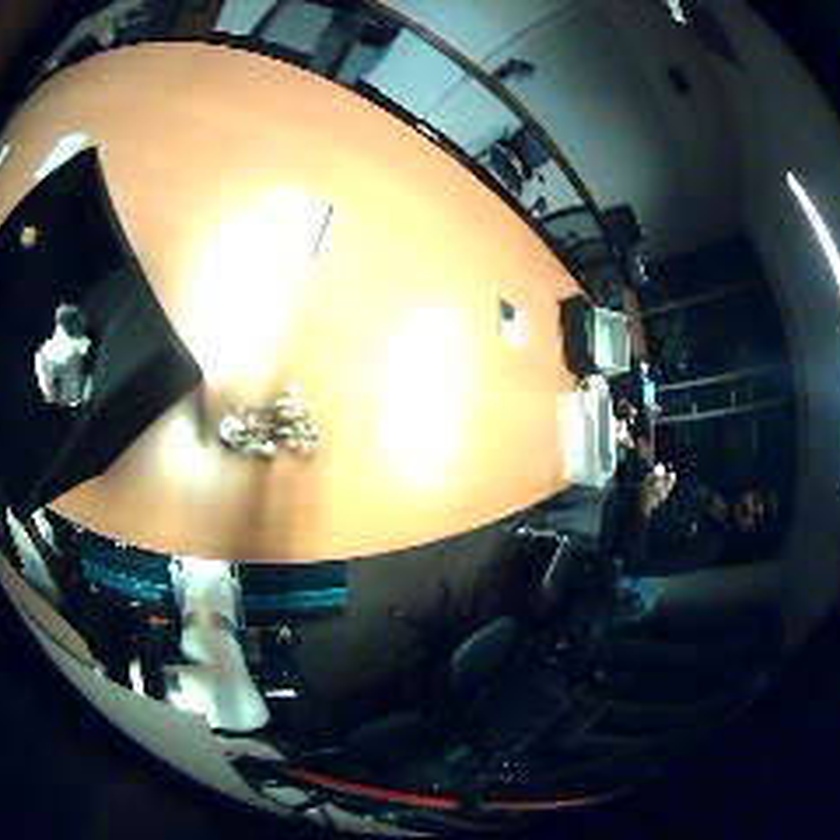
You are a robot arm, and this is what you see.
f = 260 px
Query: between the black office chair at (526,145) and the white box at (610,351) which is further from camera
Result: black office chair
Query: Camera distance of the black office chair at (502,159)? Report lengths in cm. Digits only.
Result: 200.6
